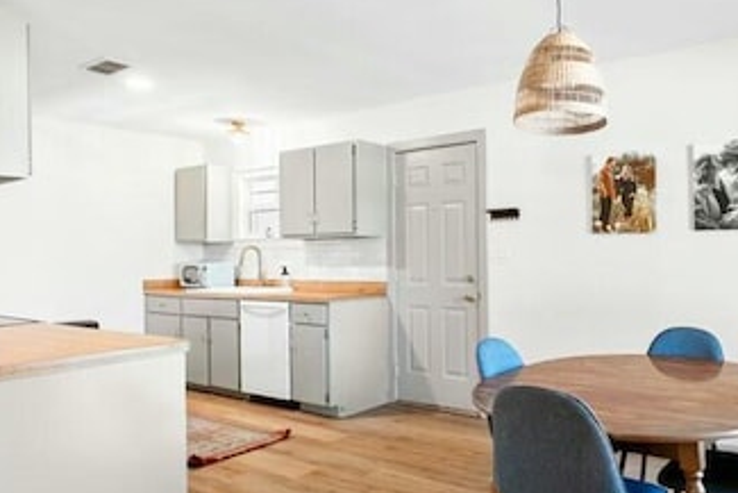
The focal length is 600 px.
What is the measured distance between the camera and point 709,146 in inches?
124

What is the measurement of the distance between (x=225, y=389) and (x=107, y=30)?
297cm

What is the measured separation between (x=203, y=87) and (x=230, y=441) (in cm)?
243

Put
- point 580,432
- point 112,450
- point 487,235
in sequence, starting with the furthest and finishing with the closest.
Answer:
point 487,235, point 112,450, point 580,432

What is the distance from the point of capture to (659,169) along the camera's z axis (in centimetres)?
336

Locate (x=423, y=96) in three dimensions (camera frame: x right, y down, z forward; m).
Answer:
(0.46, -1.16, 4.63)

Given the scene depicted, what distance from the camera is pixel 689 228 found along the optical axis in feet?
10.6

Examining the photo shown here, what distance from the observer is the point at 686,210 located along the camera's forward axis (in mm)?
3237

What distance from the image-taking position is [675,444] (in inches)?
57.7

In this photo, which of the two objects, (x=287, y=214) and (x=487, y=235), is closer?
(x=487, y=235)

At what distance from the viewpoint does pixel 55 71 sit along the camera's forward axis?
426 cm

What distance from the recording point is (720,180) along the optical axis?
121 inches

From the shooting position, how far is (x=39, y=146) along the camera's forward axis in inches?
219

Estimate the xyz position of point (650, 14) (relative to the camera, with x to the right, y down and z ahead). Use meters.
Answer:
(1.44, -1.19, 2.83)

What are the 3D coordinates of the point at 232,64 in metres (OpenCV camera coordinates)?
(-0.80, -1.14, 3.99)

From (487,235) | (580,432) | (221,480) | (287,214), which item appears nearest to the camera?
(580,432)

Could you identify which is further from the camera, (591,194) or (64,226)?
(64,226)

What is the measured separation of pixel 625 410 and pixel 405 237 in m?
3.27

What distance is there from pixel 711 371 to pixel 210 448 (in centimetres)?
297

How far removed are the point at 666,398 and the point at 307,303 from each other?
319 cm

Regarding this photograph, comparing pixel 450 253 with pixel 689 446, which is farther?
pixel 450 253

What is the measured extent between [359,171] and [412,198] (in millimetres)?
464

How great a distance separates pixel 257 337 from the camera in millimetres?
5022
